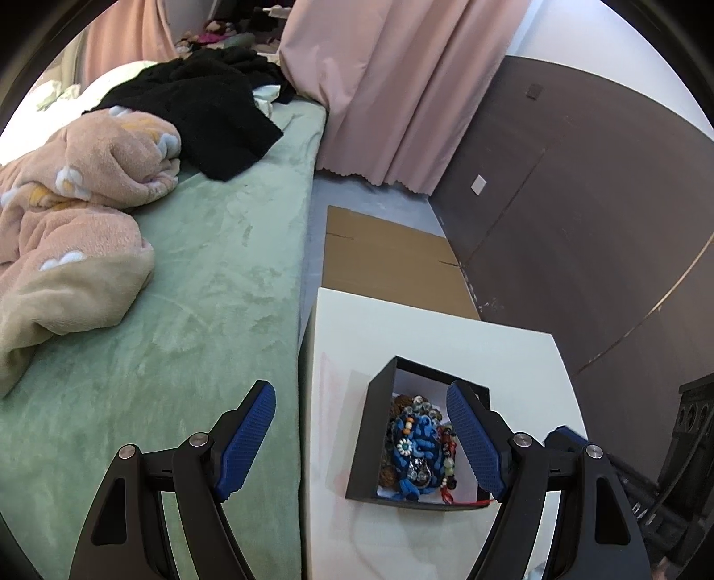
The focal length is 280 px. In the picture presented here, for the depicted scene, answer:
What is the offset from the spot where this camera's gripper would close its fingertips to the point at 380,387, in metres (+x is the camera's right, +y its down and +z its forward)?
(0.018, 0.029, 0.089)

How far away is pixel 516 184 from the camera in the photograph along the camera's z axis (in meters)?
0.941

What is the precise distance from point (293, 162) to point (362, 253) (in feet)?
2.019

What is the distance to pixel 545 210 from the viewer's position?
31.32 inches

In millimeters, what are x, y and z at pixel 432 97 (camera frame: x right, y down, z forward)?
(376, -1100, 1068)

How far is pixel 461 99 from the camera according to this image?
1.067 meters

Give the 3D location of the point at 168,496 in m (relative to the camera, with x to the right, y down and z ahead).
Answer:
(-0.144, 0.140, 0.132)

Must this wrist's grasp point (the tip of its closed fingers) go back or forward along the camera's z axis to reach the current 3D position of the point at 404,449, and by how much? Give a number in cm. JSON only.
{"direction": "forward", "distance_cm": 6.0}

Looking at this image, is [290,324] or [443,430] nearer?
[443,430]

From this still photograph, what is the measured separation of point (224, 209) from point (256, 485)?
0.357 metres

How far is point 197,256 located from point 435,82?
1.422 meters

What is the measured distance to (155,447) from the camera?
15.1 centimetres

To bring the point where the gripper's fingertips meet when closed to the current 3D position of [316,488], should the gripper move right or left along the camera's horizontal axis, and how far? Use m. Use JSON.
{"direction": "left", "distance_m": 0.034}

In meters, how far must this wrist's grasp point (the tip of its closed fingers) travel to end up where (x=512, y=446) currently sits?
0.079

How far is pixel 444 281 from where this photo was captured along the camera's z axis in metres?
1.174

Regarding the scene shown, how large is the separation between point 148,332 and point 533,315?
1.021 m

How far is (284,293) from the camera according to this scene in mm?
296

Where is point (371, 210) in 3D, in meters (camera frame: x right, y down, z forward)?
(0.060, -0.515, 1.359)

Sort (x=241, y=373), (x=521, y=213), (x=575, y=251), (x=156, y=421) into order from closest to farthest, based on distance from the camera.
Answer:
(x=156, y=421)
(x=241, y=373)
(x=575, y=251)
(x=521, y=213)

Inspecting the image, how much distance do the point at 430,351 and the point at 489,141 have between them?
1.345m

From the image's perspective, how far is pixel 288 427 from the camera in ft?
0.698

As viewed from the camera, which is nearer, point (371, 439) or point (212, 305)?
point (371, 439)

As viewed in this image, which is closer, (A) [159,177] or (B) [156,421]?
(B) [156,421]

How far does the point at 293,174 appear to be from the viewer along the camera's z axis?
0.486 meters

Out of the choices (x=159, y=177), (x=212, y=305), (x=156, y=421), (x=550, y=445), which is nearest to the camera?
(x=550, y=445)

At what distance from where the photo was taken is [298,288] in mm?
316

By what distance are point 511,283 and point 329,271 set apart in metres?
0.700
